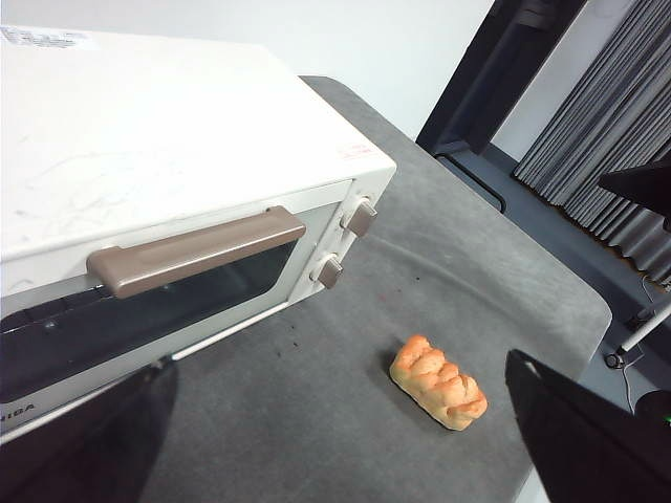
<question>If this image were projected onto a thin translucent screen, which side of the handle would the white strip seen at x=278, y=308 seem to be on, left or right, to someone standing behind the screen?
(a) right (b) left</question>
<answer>(b)</answer>
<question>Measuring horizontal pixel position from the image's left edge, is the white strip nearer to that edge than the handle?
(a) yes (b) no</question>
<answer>(b)</answer>
